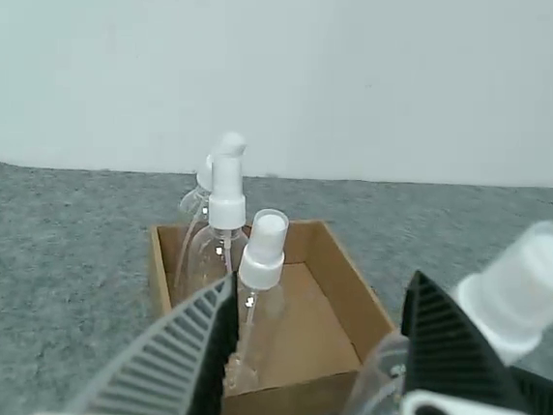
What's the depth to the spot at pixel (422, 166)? About 66.2 centimeters
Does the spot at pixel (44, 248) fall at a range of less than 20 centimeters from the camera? No
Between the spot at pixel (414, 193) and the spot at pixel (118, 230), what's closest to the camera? The spot at pixel (118, 230)
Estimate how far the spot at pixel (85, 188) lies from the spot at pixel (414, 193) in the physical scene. About 42.3 centimeters
